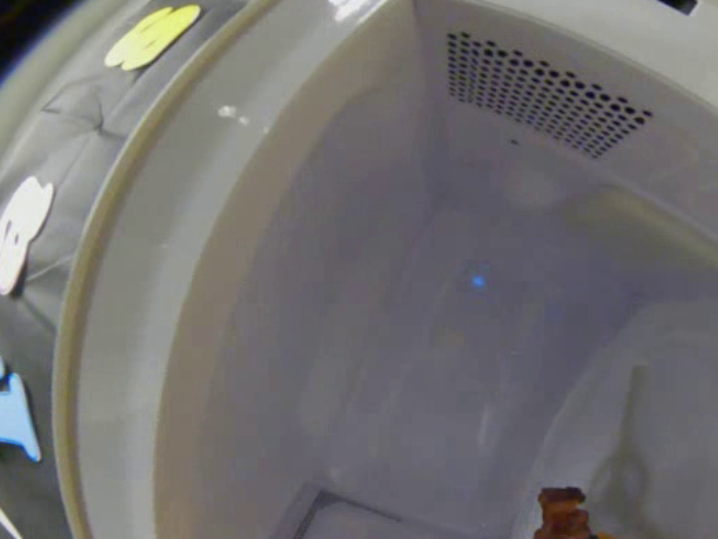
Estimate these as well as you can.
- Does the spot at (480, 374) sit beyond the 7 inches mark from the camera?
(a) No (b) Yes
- b
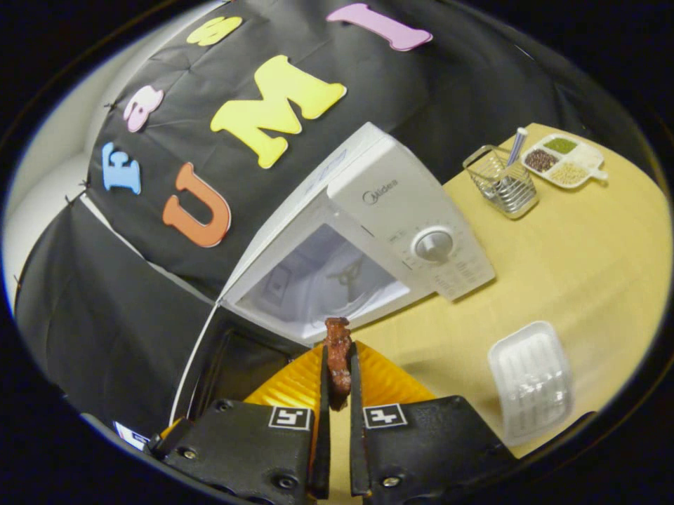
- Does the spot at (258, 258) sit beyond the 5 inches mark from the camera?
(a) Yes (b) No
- a
